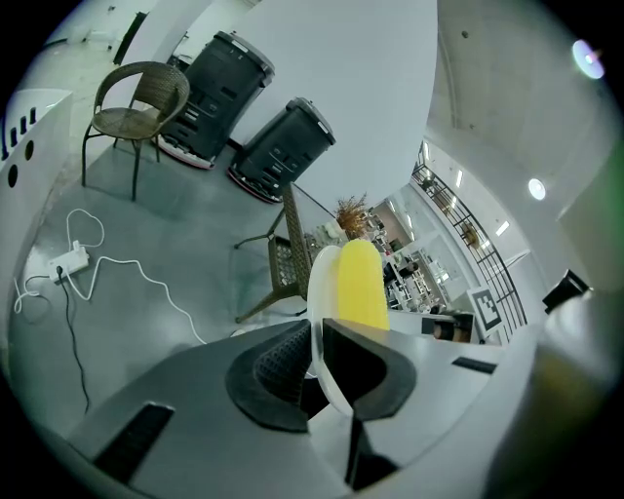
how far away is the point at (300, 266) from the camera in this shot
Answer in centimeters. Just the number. 51.7
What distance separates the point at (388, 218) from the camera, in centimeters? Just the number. 566.1
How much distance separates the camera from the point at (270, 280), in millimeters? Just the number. 1161
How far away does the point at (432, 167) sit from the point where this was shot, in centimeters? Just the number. 436.3
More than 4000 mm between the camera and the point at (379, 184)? No.
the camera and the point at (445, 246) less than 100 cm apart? No.
